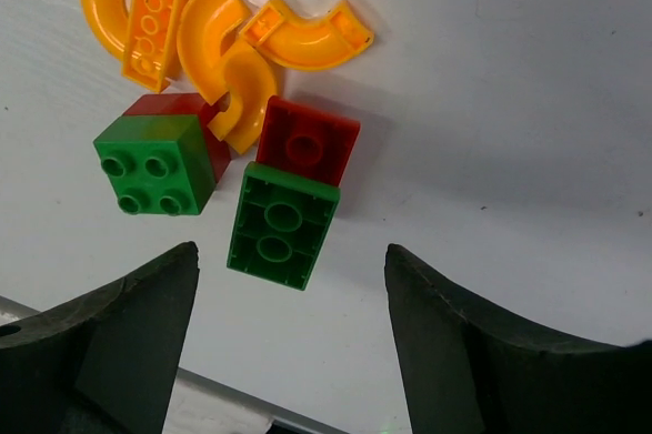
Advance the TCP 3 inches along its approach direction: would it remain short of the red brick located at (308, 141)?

no

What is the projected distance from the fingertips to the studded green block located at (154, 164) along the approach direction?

~0.8 inches

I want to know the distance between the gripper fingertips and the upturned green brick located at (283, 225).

~0.4 inches

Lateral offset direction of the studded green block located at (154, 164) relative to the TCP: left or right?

left

